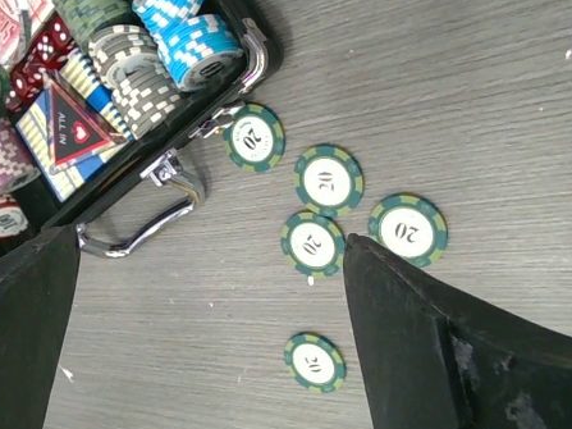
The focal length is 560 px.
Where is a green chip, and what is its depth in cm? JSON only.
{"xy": [315, 361], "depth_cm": 33.7}
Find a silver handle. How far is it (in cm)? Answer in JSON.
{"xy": [168, 174], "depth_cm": 32.4}
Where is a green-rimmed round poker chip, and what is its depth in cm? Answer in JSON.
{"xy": [315, 245], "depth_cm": 31.5}
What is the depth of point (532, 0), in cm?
22.8
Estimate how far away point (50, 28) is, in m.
0.349
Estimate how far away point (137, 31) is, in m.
0.304
